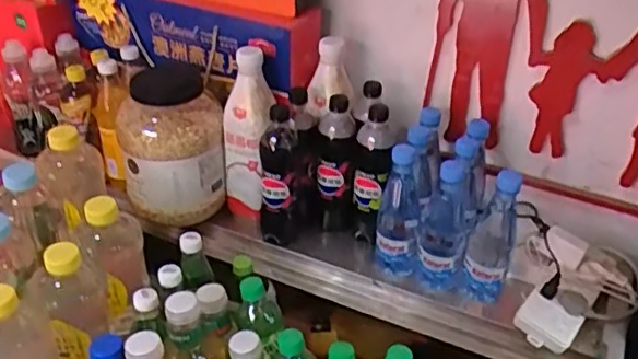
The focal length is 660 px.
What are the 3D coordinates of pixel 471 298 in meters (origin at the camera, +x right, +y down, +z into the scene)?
(0.232, 0.181, 1.003)

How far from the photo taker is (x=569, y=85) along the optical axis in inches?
39.53

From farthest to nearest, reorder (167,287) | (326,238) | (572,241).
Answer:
(326,238) > (572,241) > (167,287)

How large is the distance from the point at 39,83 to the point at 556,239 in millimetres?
920

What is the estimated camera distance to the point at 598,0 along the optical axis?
3.062ft

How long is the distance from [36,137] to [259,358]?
2.395 feet

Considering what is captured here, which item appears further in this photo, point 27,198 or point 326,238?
point 326,238

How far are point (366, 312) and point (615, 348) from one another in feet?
1.27

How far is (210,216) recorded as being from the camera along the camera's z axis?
1.14m

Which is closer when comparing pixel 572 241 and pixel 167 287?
pixel 167 287

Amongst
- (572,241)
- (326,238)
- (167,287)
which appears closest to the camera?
(167,287)

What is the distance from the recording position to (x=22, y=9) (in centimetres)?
131.6

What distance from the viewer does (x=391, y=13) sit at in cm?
107.4

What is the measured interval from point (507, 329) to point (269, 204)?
408 millimetres

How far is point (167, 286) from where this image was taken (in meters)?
0.88

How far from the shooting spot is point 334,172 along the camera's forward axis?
105.3 cm

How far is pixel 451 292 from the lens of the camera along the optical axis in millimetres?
1007

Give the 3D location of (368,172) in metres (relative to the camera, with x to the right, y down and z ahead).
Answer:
(0.078, -0.011, 1.032)

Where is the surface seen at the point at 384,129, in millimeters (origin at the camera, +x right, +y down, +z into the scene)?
(99, -76, 1005)

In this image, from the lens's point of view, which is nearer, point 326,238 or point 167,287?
point 167,287

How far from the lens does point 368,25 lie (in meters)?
1.10

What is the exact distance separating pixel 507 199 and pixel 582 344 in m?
0.23

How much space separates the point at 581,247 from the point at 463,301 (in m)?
0.20
